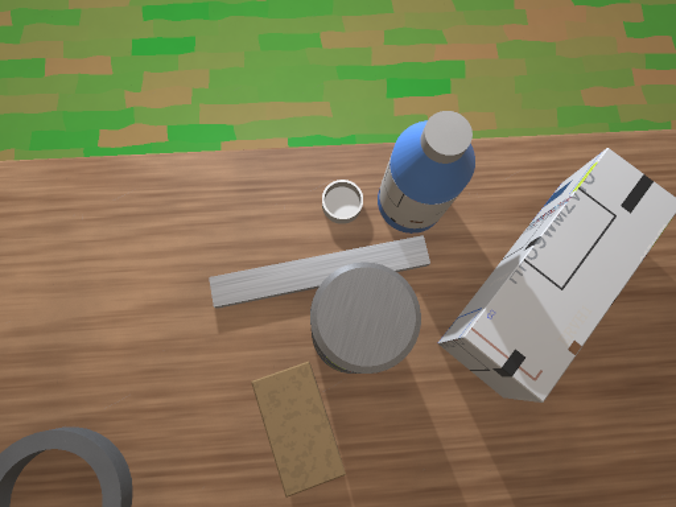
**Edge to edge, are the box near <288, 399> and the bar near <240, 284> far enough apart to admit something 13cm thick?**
Nope

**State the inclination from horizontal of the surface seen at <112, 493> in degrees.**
1 deg

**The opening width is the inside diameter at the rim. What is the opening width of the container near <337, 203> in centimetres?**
3cm

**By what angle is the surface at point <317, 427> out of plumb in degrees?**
90 deg

